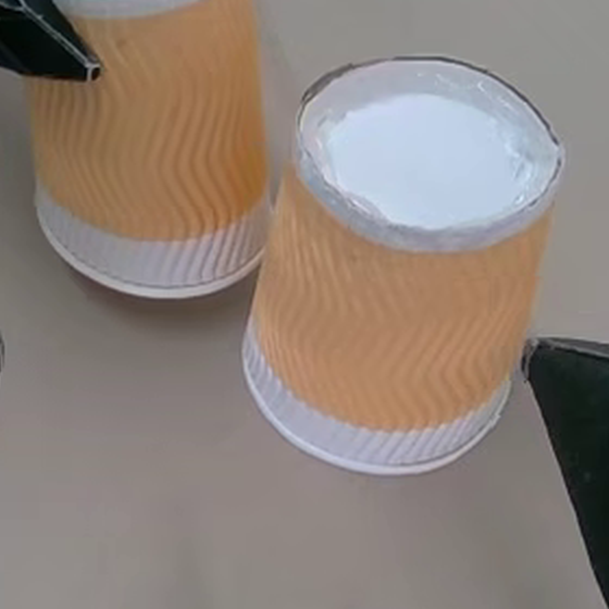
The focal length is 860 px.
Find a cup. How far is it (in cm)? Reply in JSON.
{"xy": [383, 338], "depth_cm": 19.4}
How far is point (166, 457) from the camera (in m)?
0.226
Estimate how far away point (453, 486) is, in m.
0.218
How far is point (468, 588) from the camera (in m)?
0.203
